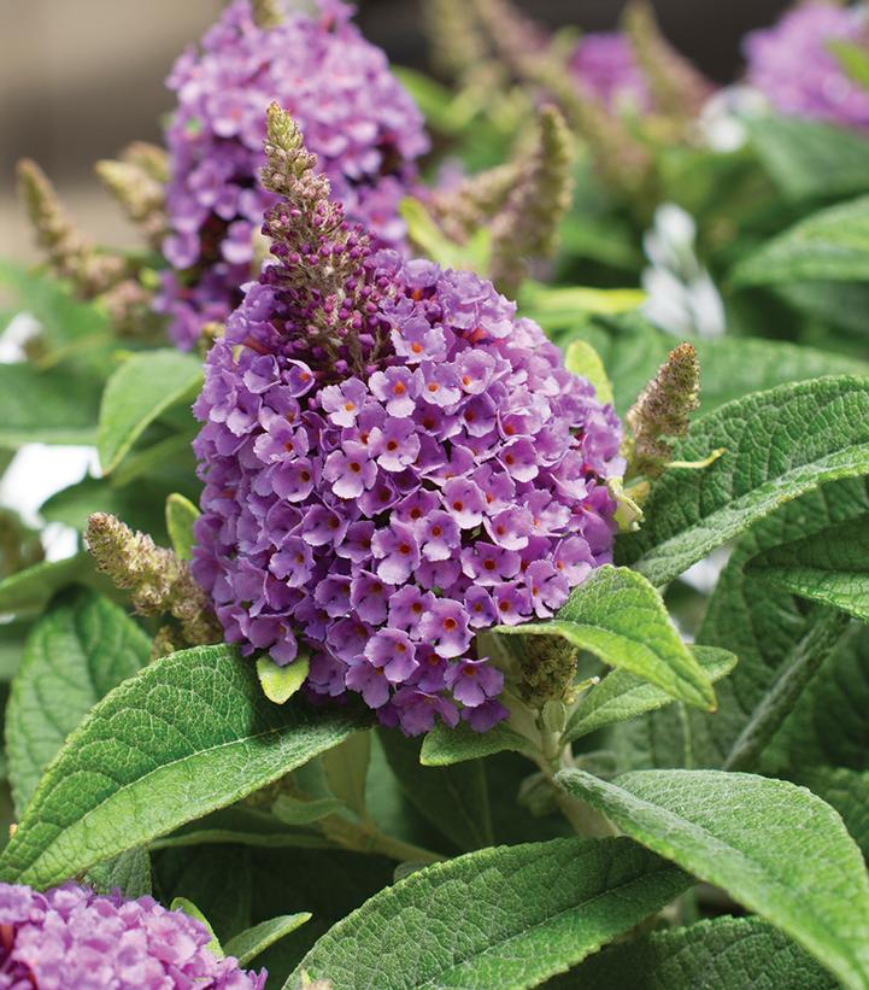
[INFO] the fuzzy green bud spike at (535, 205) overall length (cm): 3.8
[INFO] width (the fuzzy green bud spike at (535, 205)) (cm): 1.2
